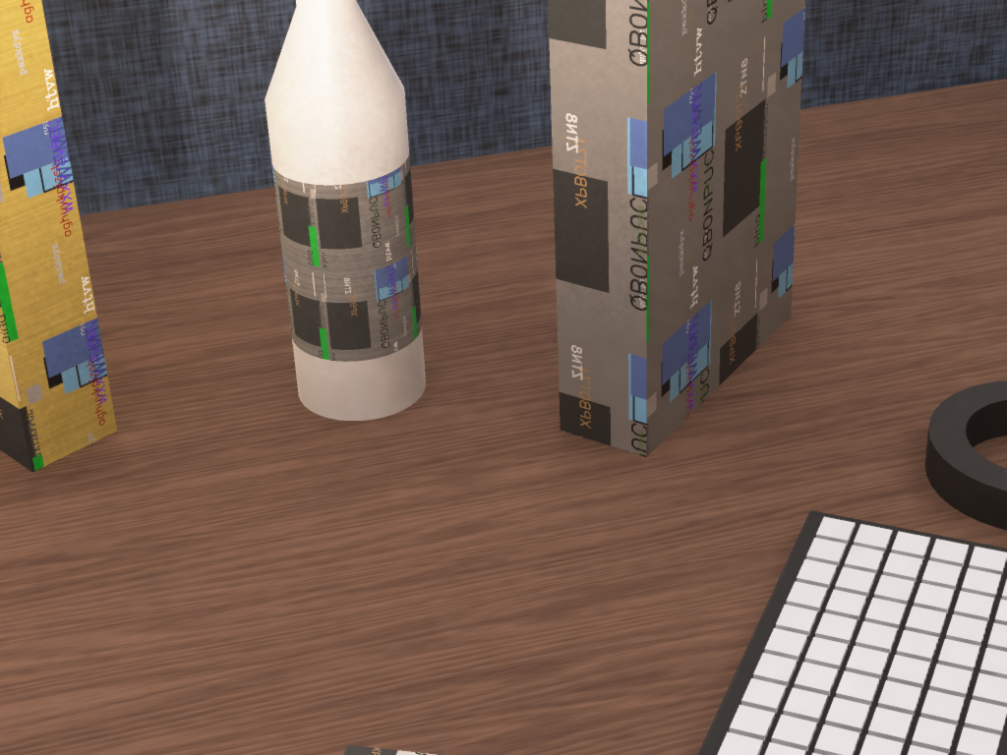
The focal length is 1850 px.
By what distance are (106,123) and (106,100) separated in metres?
0.017

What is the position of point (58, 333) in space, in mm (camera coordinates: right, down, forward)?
(-244, -24, 1013)

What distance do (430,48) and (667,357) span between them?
18.03 inches

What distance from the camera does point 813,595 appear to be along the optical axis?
0.886m

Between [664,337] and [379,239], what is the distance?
0.165 meters

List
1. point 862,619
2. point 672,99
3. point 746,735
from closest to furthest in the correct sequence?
1. point 746,735
2. point 862,619
3. point 672,99

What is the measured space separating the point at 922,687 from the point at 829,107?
2.284ft

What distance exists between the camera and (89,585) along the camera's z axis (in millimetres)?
943

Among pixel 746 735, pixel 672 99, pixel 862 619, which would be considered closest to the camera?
pixel 746 735

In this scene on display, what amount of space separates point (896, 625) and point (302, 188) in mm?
388

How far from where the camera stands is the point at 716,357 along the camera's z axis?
106.9cm

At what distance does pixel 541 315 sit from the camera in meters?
1.166

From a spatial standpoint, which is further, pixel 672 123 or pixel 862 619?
pixel 672 123

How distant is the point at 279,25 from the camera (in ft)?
4.390

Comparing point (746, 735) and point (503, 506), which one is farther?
point (503, 506)

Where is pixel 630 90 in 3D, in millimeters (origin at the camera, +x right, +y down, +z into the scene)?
(63, -142, 916)

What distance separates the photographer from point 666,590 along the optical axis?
921 millimetres

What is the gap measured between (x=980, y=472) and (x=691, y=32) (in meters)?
0.271

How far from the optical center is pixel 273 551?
96.3 cm

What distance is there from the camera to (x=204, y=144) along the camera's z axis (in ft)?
4.489

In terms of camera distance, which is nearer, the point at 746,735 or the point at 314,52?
the point at 746,735

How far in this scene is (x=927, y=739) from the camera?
31.39 inches

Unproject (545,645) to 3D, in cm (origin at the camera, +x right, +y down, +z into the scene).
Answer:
(2.0, 12.9, 88.8)
